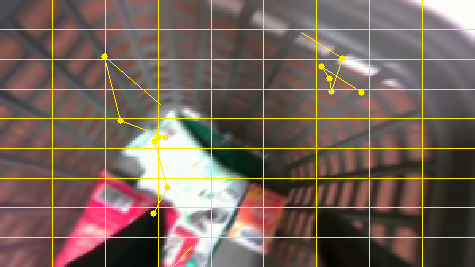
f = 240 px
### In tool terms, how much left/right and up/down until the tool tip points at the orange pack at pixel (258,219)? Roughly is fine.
right by 25 mm, down by 163 mm

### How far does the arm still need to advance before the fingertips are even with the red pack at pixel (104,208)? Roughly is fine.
136 mm

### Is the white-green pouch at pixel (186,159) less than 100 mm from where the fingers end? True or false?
false

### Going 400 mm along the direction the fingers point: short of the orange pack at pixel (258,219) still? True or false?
false

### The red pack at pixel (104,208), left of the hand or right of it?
left

